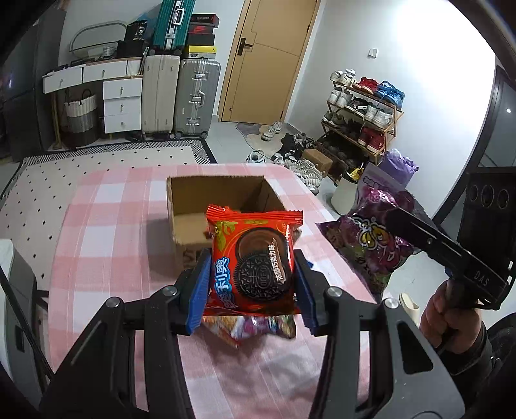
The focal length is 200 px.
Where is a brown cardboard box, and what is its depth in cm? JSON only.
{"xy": [323, 163], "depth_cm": 207.6}
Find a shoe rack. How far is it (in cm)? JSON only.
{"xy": [389, 131], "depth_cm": 169.6}
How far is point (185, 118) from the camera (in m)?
2.17
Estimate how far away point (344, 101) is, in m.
1.91
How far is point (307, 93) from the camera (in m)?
3.04
